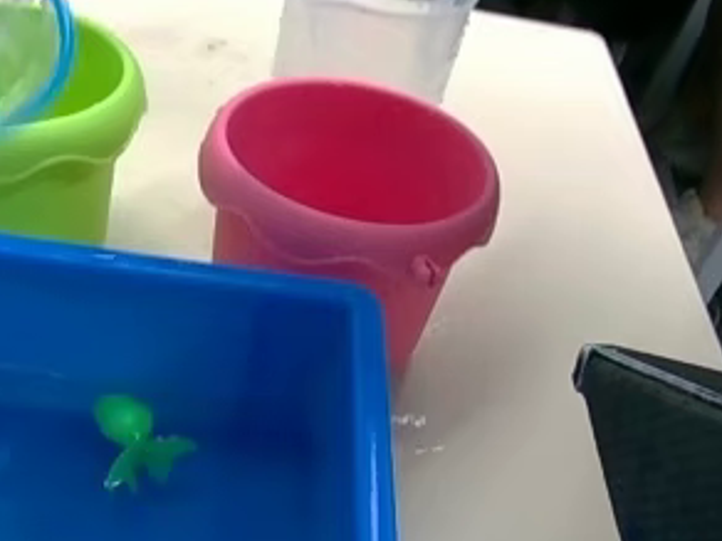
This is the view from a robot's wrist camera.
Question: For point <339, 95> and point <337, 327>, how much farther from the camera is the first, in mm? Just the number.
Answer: 99

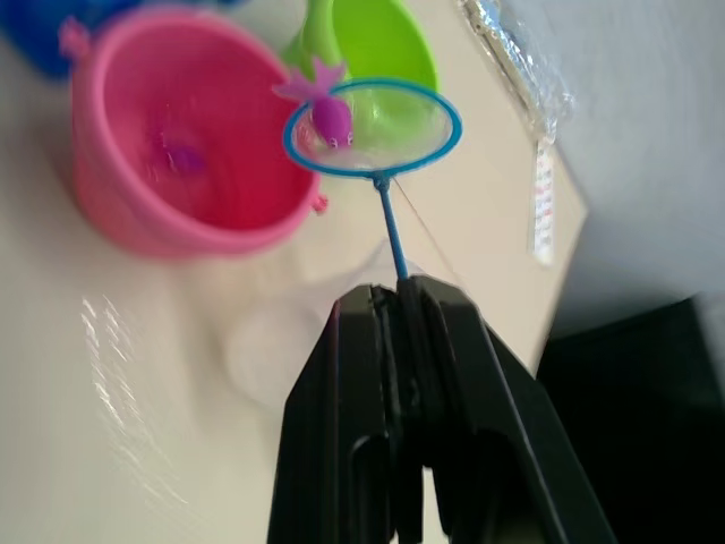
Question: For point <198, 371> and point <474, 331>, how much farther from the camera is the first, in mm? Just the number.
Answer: 188

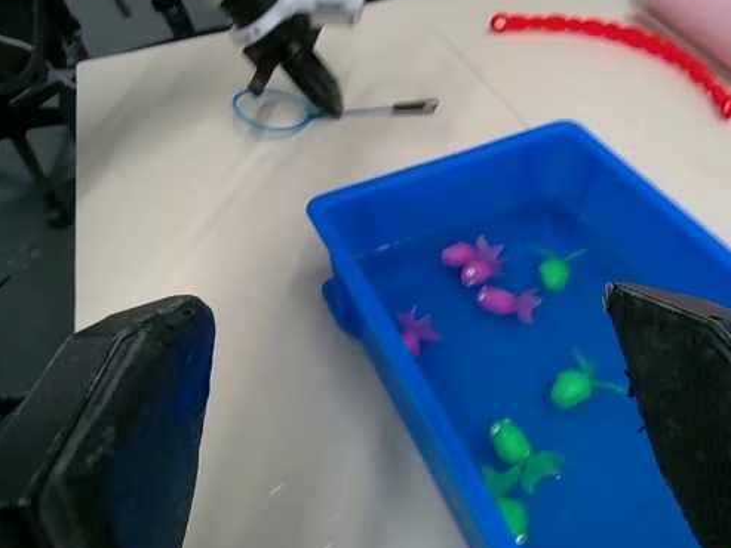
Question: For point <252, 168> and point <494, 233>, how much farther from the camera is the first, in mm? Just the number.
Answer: 81

